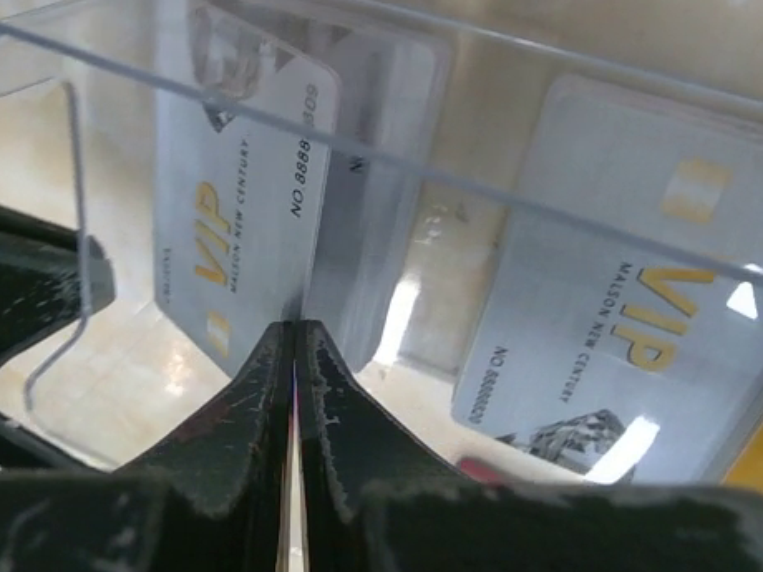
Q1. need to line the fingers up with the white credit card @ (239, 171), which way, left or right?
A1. left

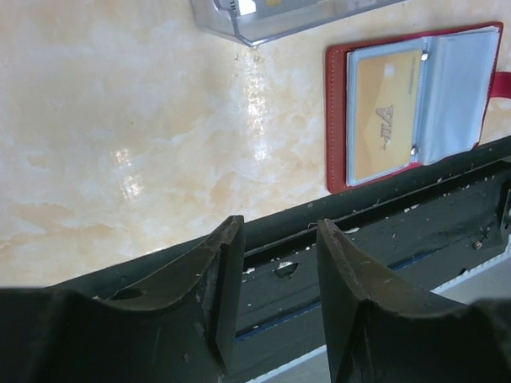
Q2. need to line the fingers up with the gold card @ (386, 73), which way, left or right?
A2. right

